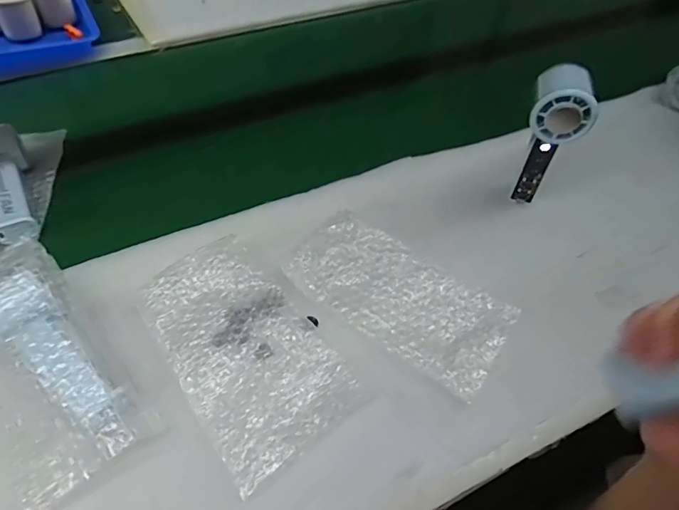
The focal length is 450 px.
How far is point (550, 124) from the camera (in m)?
0.459
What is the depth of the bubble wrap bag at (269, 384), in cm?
39.5
